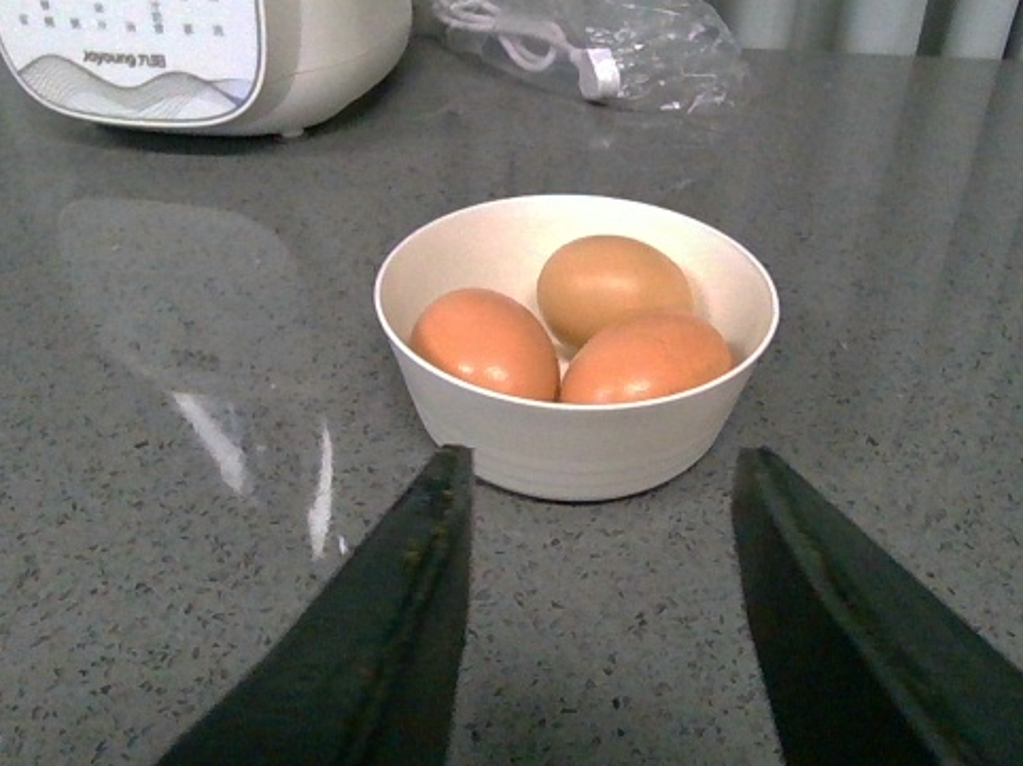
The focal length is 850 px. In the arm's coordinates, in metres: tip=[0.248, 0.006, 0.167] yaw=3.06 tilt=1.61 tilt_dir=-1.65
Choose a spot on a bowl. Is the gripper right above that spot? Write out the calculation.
Bowl: pixel (548, 450)
Spot straight below the gripper: below the image
Gap right in the image ≈ -0.003 m
Gap up in the image ≈ 0.093 m
Image right, in the arm's axes = (cos(yaw), sin(yaw)) = (cos(3.06), sin(3.06)) = (-0.997, 0.082)
Image up, in the arm's axes = (-sin(yaw), cos(yaw)) = (-0.082, -0.997)
Move = gap right × image right + gap up × image up = -0.003 × (-0.997, 0.082) + 0.093 × (-0.082, -0.997) = (-0.005, -0.093) m
New position = tip + move = (0.248, 0.006) + (-0.005, -0.093) = (0.243, -0.087) m
Distance to move = √((-0.005)² + (-0.093)²) = 0.093 m
Lined up (within 0.02 m)? 0.093 ≥ 0.02, so no
